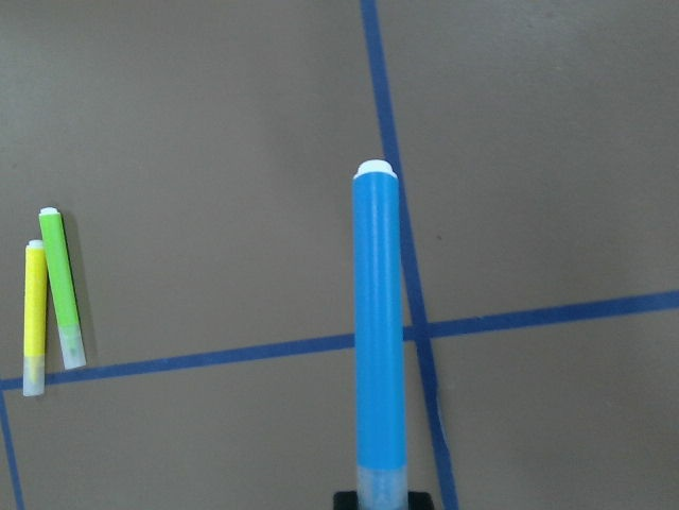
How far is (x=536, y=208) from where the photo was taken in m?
0.282

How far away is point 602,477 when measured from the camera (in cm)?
27.8

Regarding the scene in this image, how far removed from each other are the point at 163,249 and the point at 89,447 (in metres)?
0.186

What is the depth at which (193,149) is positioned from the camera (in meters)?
0.358

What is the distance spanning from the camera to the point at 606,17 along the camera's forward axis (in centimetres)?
26.5

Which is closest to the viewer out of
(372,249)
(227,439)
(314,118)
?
(372,249)

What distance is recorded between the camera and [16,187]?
42.0cm

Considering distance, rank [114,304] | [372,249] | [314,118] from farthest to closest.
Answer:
[114,304]
[314,118]
[372,249]

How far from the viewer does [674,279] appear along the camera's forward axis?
26.1 cm

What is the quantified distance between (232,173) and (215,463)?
8.47 inches

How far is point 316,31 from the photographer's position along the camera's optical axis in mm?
321

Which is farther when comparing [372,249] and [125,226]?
[125,226]

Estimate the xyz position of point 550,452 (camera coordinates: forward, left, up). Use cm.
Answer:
(28.6, -12.3, -11.6)

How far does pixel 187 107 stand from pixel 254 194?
0.084 m

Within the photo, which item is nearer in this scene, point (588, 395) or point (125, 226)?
point (588, 395)

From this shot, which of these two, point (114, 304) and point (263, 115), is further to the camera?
point (114, 304)

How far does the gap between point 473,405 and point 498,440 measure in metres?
0.025

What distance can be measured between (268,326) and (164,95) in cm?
18.8

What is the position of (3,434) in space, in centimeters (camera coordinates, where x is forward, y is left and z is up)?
(44.3, 30.6, -16.4)

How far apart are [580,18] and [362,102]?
0.429ft

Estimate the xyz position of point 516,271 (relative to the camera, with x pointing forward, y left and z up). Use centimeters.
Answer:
(28.7, -10.4, -1.1)

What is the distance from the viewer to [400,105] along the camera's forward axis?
30.5 cm

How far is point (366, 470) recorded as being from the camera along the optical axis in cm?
14.1
